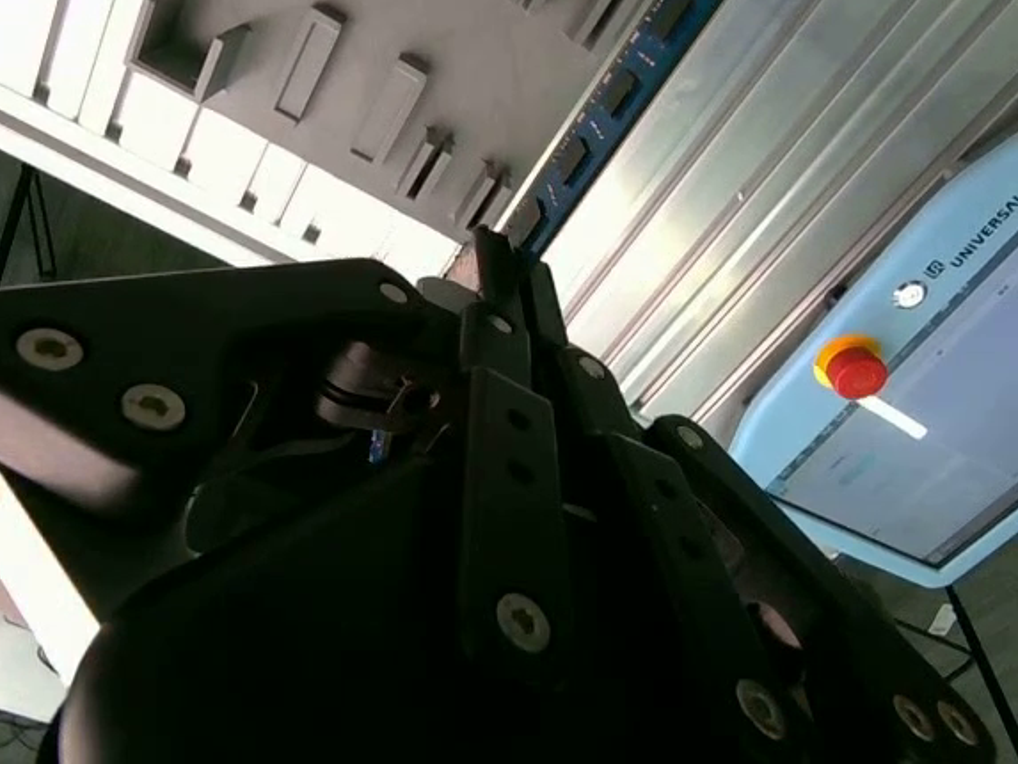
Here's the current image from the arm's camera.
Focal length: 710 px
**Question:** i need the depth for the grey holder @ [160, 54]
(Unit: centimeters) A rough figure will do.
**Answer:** It's about 34 cm away.

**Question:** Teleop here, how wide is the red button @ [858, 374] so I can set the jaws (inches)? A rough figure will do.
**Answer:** I'd estimate 1 in.

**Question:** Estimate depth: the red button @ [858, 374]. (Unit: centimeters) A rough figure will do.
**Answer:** Depth: 39 cm.

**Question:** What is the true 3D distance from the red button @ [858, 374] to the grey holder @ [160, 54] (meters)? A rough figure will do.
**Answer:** Around 0.40 m.

